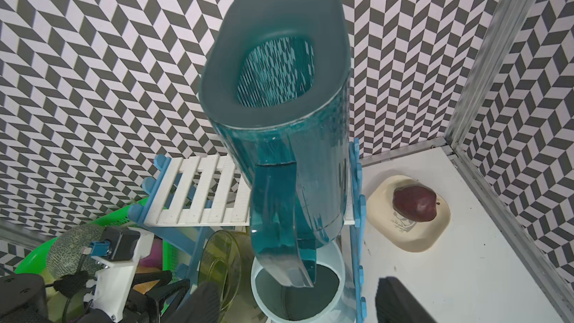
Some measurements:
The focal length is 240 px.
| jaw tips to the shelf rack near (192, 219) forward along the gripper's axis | 16 cm |
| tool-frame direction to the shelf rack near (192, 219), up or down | down |
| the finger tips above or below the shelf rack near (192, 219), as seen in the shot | below |
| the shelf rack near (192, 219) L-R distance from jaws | left by 10 cm |
